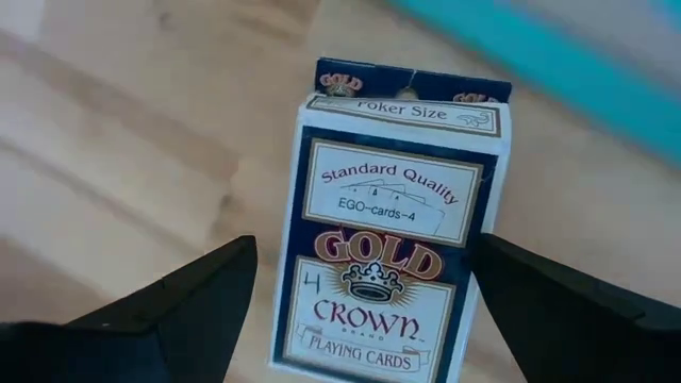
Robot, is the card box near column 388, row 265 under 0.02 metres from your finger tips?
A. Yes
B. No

A.

